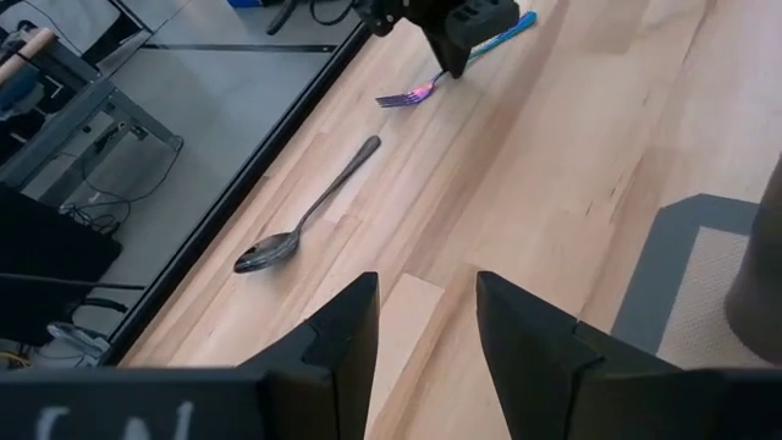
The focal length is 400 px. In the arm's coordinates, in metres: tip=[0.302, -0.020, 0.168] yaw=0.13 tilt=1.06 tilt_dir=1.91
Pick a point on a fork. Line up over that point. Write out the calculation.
Fork: at (413, 93)
Going straight down, the gripper lands at: (514, 429)
Error right in the picture: about -0.049 m
Error up in the picture: about 0.359 m
Picture right, in the arm's axes = (cos(yaw), sin(yaw)) = (cos(0.13), sin(0.13)) = (0.992, 0.130)
Picture up, in the arm's axes = (-sin(yaw), cos(yaw)) = (-0.130, 0.992)
Move = error right * picture right + error up * picture up = -0.049 * (0.992, 0.130) + 0.359 * (-0.130, 0.992) = (-0.095, 0.350) m
Goal = tip + move = (0.302, -0.020) + (-0.095, 0.350) = (0.207, 0.330) m
Length of the move = sqrt((-0.095)^2 + 0.350^2) = 0.363 m
Lined up before the move (within 0.02 m)? 0.363 >= 0.02, so no
